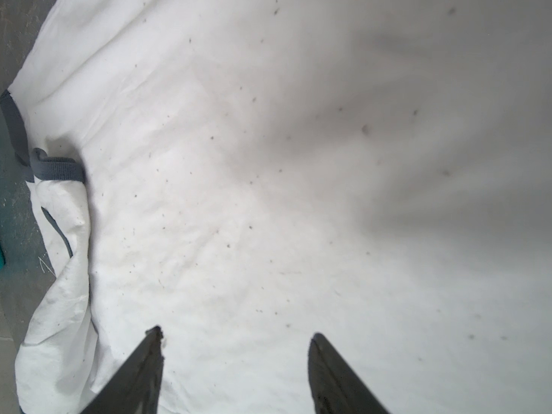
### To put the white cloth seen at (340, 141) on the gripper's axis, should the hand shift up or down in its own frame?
Up.

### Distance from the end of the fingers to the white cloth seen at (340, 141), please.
3.8 inches.

